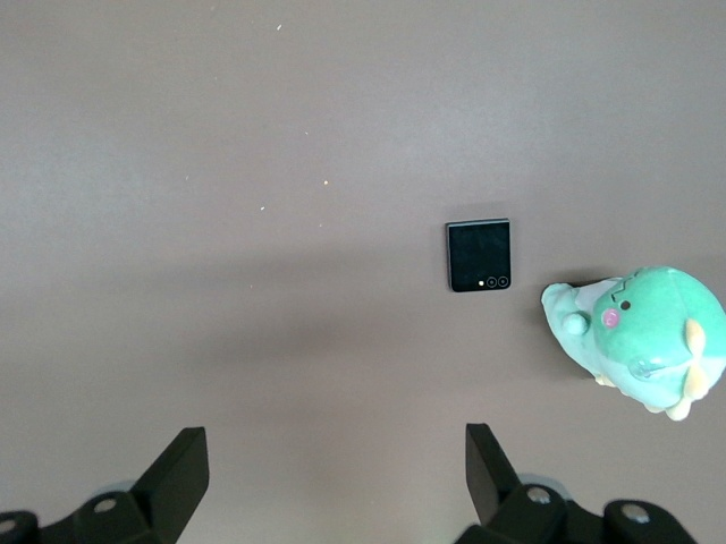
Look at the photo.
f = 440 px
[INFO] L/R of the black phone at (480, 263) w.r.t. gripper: Right.
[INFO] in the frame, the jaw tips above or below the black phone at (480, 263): Below.
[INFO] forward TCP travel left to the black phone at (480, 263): 36.0 centimetres.
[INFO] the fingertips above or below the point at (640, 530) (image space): Above.
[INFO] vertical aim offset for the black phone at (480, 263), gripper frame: 3.0 centimetres up.
